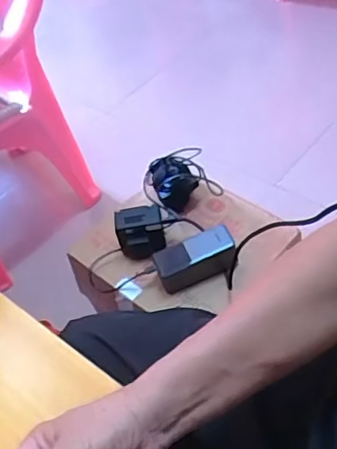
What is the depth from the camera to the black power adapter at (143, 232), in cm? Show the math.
Opposite edges: (141, 205), (141, 260)
Actual span across the line of sight ≈ 9.1 cm
Span in the image = 260 - 205 = 55 px
Focal length ≈ 530 px
Distance = focal length × actual span / span in the image = 530 × 9.1 / 55 = 87.7 cm
